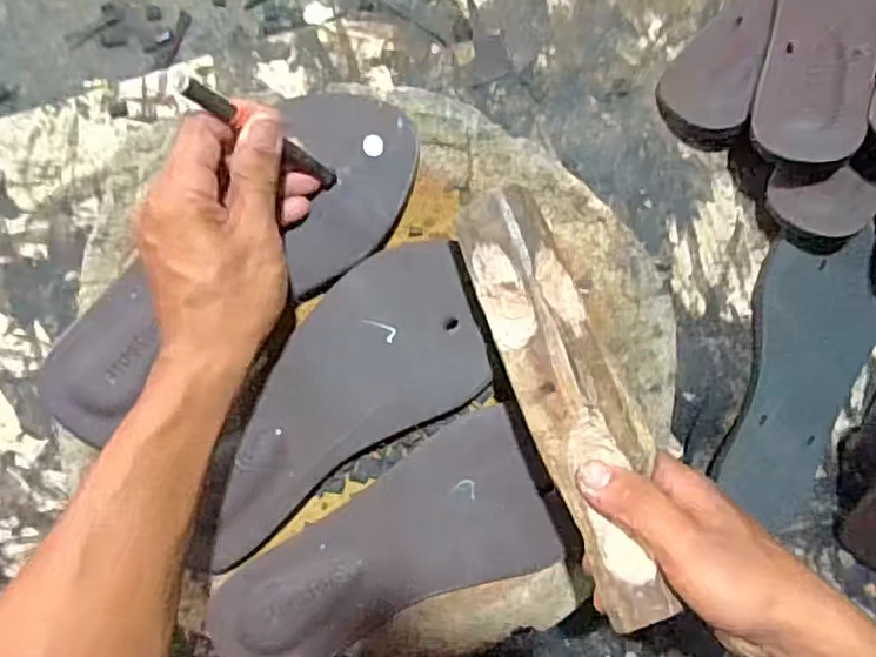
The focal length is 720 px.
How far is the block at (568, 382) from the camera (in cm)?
38.2
